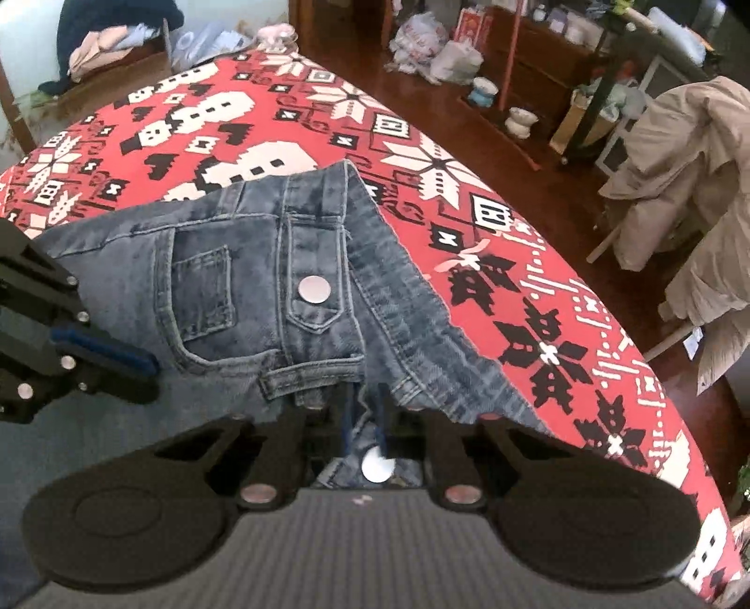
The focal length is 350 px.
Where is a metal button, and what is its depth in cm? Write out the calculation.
Position in the image: (313, 288)
Edges: (298, 289), (330, 289)
Apparent size = 330 − 298 = 32 px
True size ≈ 1.8 cm
Distance = focal length × true size ÷ apparent size = 350 × 1.8 ÷ 32 = 19.7 cm
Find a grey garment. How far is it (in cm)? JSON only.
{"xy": [196, 282], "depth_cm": 18.7}
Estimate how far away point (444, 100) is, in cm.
131.2
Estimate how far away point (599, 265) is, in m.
0.917
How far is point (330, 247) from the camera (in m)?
0.204
